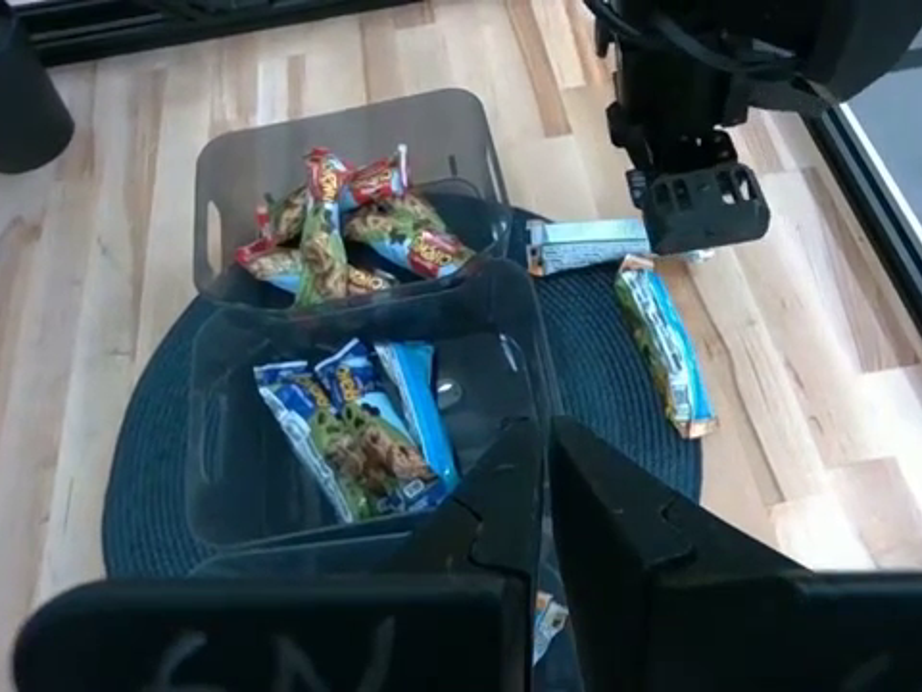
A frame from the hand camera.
(1) What does the light blue granola bar measure lengthwise? Use a full sentence.
Solution: In real life, the light blue granola bar is about 12.7 cm long.
(2) What does the light blue granola bar measure across? Use a full sentence.
Solution: Width-wise, the light blue granola bar comes in at 3.0 cm.
(3) What is the distance between the camera and the light blue granola bar? Use a full sentence.
Solution: The camera is separated from the light blue granola bar by 39.1 cm.
